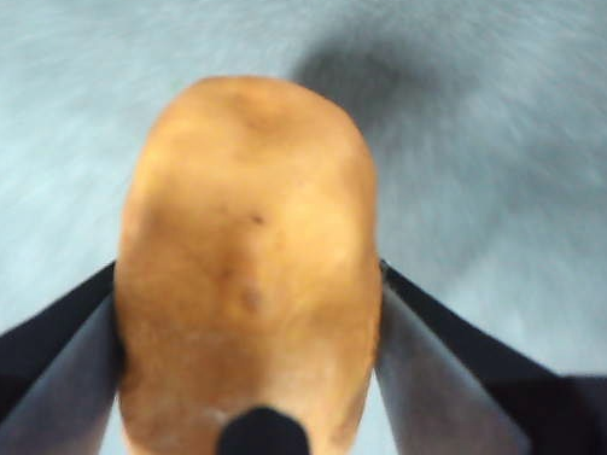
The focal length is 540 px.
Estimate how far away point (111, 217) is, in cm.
19.0
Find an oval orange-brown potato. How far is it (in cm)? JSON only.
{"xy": [249, 279], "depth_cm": 8.5}
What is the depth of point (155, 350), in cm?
9.3
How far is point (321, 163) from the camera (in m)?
0.095
